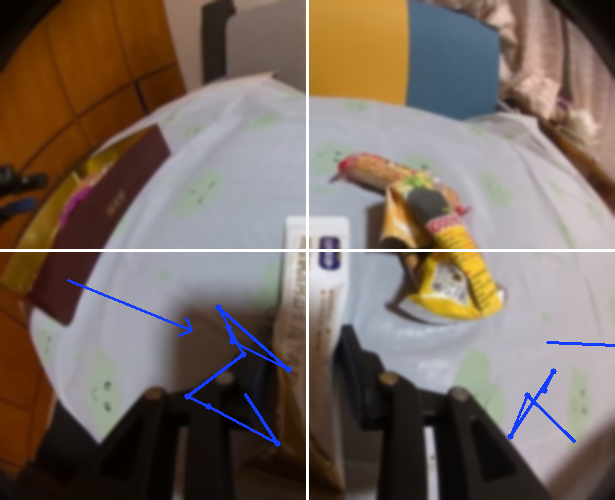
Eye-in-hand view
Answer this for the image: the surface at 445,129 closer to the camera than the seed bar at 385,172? Nope
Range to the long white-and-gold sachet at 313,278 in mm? The z-distance from the camera to the long white-and-gold sachet at 313,278 is 135 millimeters.
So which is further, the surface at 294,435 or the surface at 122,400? Of the surface at 294,435 and the surface at 122,400, the more distant from the viewpoint is the surface at 122,400.
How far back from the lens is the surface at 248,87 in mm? The surface at 248,87 is at a depth of 489 millimeters.
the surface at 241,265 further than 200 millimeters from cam Nope
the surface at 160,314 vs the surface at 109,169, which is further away Checking the surface at 160,314 against the surface at 109,169, the farther from the camera turns out to be the surface at 109,169.
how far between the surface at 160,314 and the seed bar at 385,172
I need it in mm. The seed bar at 385,172 lies at a distance from the surface at 160,314 of about 196 millimeters.
